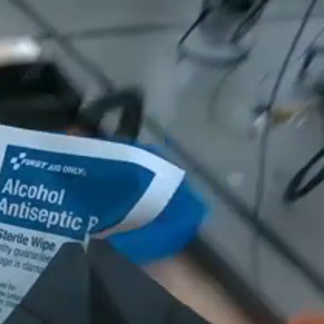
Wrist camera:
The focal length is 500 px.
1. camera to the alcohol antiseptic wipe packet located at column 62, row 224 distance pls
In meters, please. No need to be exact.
0.1m
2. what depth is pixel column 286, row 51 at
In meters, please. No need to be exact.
3.4m
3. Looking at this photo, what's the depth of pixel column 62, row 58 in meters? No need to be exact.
2.8m
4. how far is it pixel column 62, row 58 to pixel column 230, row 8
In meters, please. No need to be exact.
1.0m
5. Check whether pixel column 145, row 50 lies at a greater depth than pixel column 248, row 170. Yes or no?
yes
